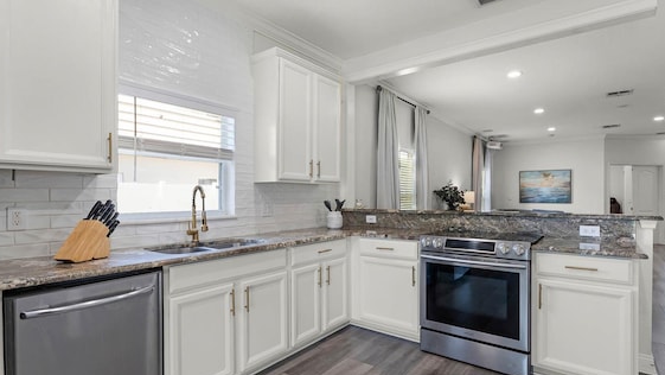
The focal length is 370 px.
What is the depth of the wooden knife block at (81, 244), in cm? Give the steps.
Opposite edges: (54, 255), (108, 255)
Actual size ≈ 26.9 cm
Size in the image = 108 - 54 = 54 px
Distance from the camera = focal length · actual size / size in the image = 370 · 26.9 / 54 = 184.3 cm
